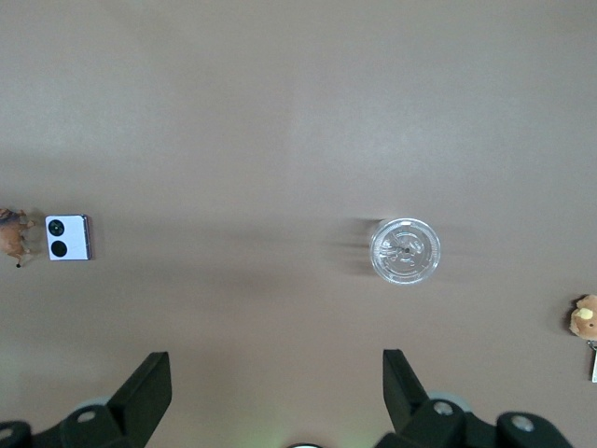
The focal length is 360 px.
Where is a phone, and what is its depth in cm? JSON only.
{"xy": [68, 237], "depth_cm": 67.0}
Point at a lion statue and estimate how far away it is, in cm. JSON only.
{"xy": [11, 236], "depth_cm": 66.8}
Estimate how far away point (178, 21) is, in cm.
62.6
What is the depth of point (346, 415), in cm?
71.0
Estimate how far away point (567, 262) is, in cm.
63.9
